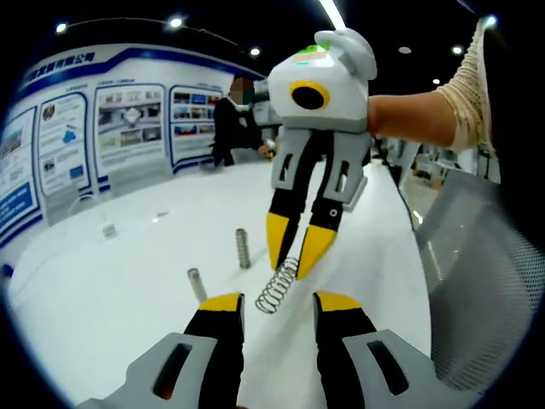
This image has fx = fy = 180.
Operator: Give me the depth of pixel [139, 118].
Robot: 1.426 m
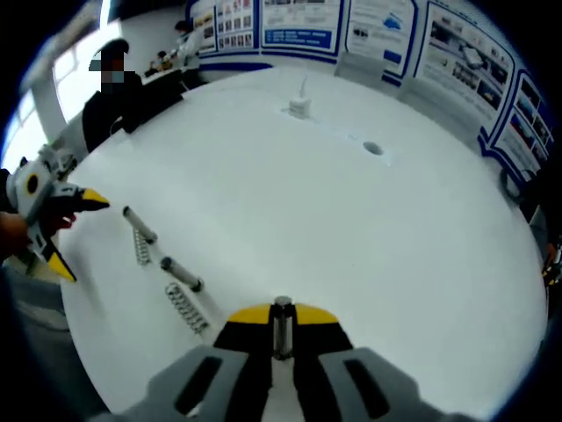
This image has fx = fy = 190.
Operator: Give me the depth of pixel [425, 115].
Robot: 0.543 m
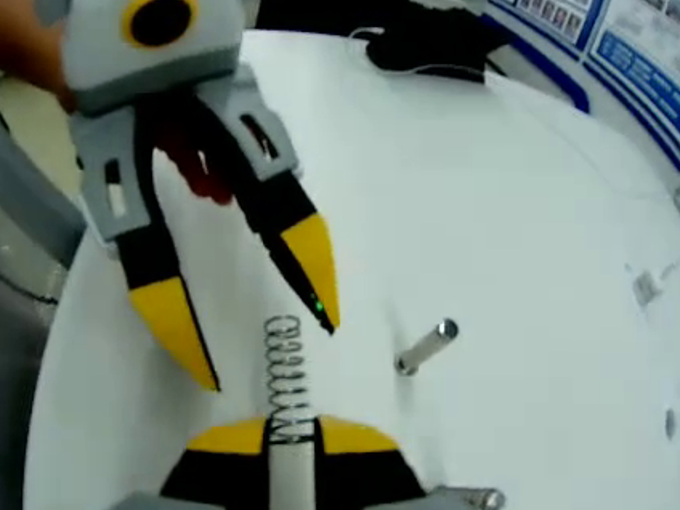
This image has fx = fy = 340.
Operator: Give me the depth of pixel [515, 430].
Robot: 0.189 m
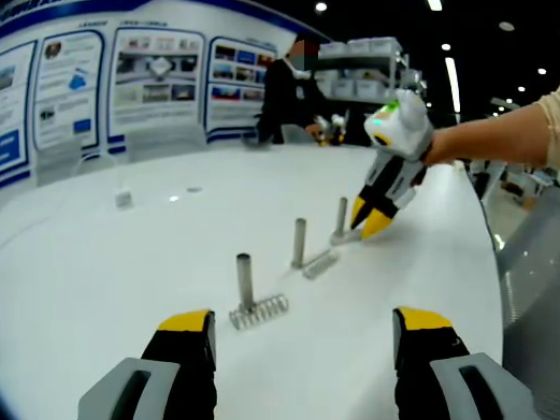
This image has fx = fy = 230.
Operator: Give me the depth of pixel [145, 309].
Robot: 0.177 m
